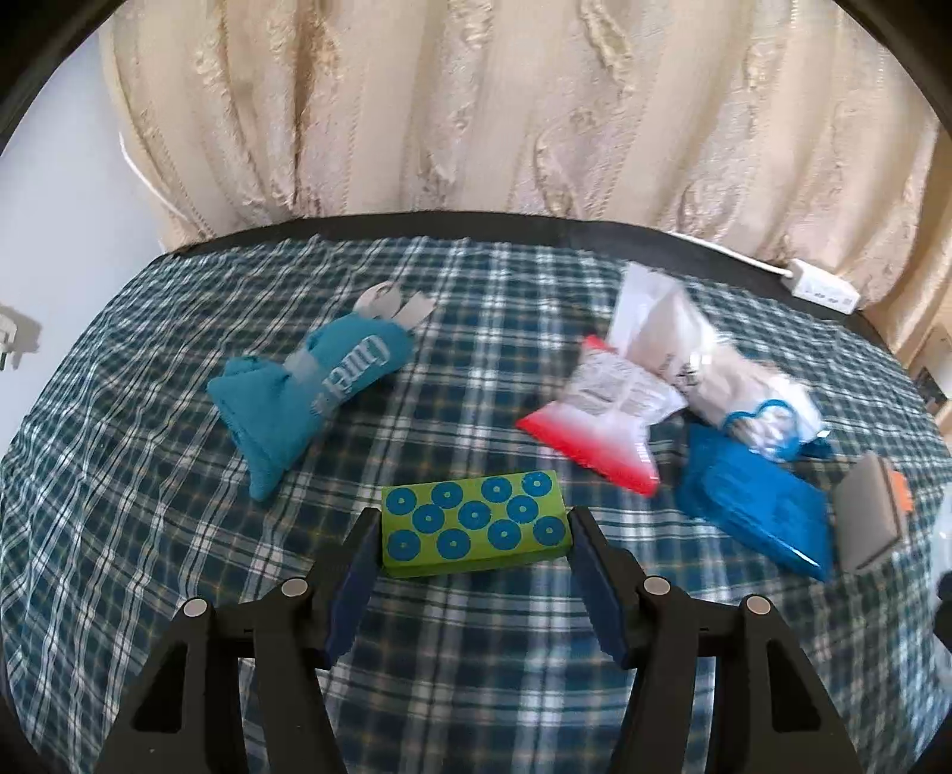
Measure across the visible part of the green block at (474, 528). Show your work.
True size ≈ 3.0 cm
Endpoints: (469, 478), (479, 570)
Size in pixels = sqrt((479 - 469)^2 + (570 - 478)^2) = 93 px
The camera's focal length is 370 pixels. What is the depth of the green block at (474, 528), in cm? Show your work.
Distance = focal length * true size / size in pixels = 370 * 3.0 / 93 = 11.9 cm
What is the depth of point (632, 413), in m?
0.151
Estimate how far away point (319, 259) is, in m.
0.285
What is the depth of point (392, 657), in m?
0.108
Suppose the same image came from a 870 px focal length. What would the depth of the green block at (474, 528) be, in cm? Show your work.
Distance = focal length * true size / size in pixels = 870 * 3.0 / 93 = 28.1 cm
